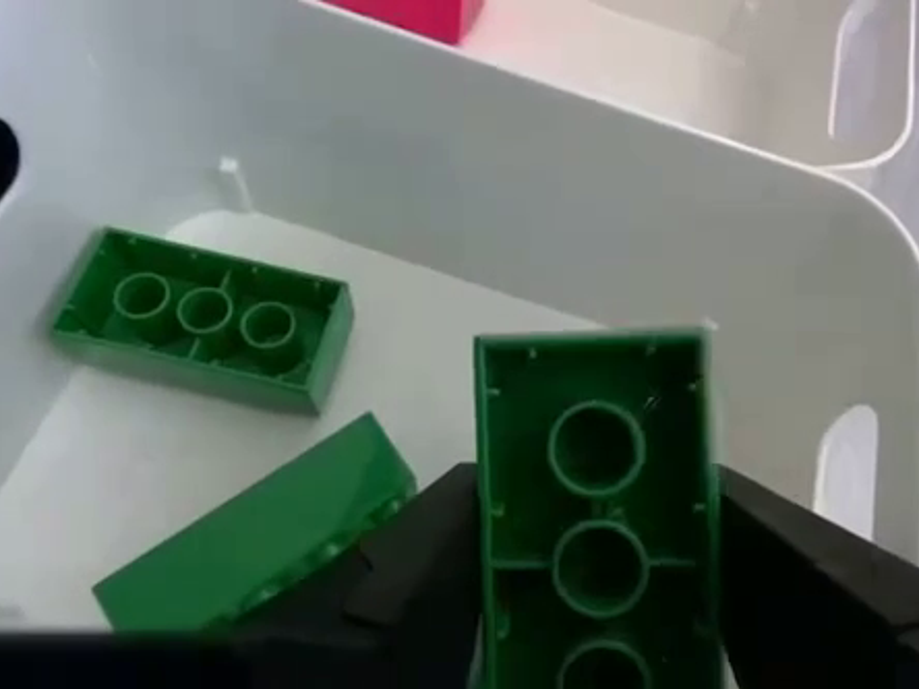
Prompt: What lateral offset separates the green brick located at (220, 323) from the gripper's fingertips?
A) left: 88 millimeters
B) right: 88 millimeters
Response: A) left: 88 millimeters

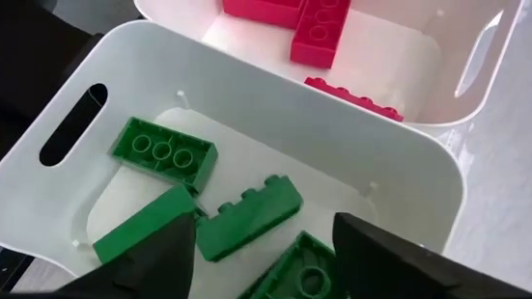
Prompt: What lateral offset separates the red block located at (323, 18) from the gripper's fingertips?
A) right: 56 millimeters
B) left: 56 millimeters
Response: A) right: 56 millimeters

